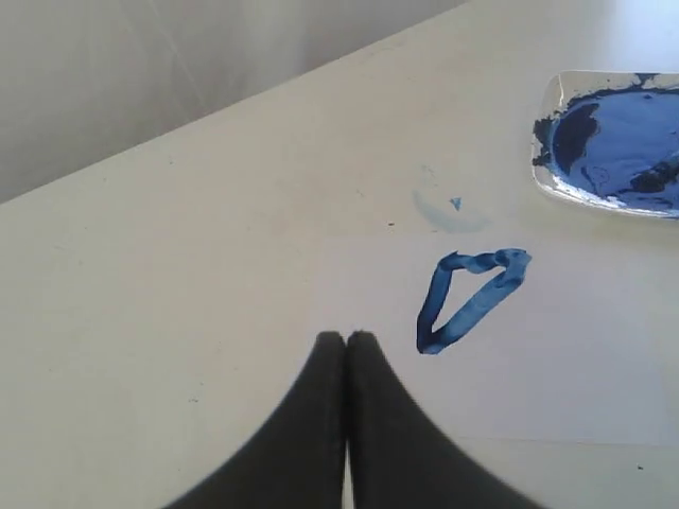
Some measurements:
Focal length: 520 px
longest side of the paper located at x=557, y=366 (cm) ... 29
depth of the paper located at x=557, y=366 (cm) ... 43
